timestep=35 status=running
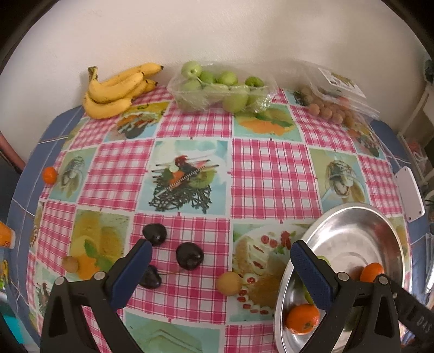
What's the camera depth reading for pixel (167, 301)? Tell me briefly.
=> Maybe 14.7 cm.
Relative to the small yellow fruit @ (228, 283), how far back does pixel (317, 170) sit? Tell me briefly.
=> Roughly 7.8 cm.
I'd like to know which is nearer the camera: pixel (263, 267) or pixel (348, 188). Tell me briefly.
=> Pixel (263, 267), it seems.
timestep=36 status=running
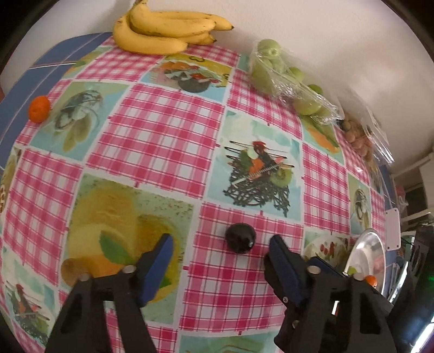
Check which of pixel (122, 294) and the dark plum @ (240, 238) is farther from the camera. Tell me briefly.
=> My answer is the dark plum @ (240, 238).
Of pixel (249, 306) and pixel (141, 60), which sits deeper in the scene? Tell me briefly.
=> Pixel (141, 60) is deeper.
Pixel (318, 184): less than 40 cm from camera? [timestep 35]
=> Yes
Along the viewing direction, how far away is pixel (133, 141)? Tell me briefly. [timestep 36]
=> The camera is 14.3 cm from pixel (133, 141).
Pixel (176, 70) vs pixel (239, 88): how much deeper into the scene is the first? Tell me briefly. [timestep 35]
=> Estimated 8.2 cm.
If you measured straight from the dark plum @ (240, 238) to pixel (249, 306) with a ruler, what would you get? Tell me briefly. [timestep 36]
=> Around 7.5 cm.
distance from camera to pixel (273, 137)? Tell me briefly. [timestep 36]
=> Pixel (273, 137) sits about 20.0 cm away.
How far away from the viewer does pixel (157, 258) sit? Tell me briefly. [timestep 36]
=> 8.0 cm or so.
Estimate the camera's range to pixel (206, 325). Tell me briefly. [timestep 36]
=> Depth: 11.5 cm.
